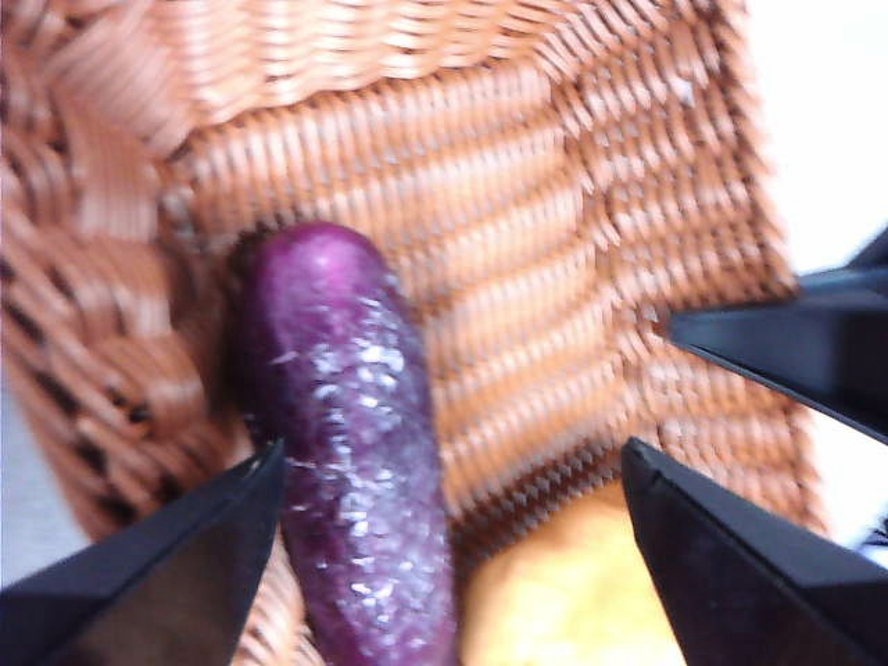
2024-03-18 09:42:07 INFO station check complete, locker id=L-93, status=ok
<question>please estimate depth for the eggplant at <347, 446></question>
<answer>5.5 in.</answer>
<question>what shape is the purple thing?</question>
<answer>long and rounded at the end</answer>
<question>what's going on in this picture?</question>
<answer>dark gripper fingers are reaching over a brown woven basket that holds a shiny purple eggplant and something yellow.</answer>
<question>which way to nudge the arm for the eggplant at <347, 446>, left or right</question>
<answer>Left.</answer>
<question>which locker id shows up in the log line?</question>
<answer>L-93</answer>
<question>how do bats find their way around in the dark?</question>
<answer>most of them make high-pitched sounds and listen for the echoes.</answer>
